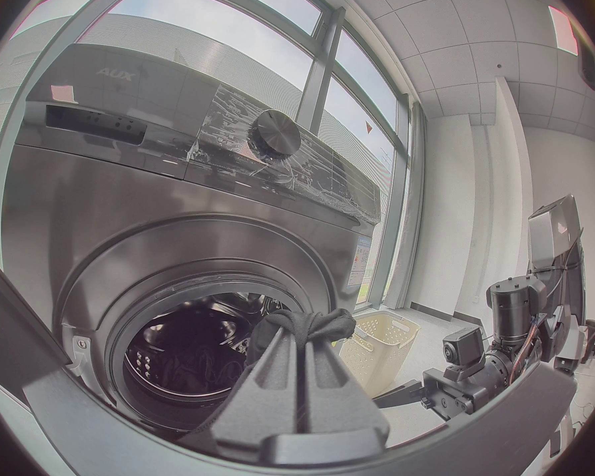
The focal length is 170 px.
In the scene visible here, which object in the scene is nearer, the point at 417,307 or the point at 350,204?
the point at 350,204

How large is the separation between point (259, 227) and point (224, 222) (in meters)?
0.043

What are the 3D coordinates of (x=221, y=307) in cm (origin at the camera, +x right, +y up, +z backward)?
(-23.2, -21.5, -48.9)

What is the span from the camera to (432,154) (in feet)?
6.093

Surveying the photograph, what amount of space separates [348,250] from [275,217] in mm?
173

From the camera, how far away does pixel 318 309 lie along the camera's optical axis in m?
0.311

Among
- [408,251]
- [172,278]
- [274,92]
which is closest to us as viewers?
[172,278]

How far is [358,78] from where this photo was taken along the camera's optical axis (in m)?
1.203

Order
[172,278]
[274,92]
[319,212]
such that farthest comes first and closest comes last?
[274,92] > [319,212] > [172,278]

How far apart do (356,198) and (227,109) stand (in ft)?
0.809

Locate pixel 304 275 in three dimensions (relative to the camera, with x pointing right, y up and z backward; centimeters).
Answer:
(1.2, -5.9, -27.1)

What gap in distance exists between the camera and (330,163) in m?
0.258

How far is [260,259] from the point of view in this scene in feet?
0.716

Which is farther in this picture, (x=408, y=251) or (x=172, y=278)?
(x=408, y=251)

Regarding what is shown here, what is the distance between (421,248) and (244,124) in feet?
7.819

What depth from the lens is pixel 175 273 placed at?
0.512ft

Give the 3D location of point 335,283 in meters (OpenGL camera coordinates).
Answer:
(0.071, -0.086, -0.318)

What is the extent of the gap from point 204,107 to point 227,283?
0.191 m

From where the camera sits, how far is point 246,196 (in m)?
0.181

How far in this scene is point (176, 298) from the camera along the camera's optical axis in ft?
0.505

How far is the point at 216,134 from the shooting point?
0.142 meters

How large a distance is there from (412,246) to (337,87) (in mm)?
1825

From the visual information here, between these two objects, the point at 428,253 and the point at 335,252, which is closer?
the point at 335,252
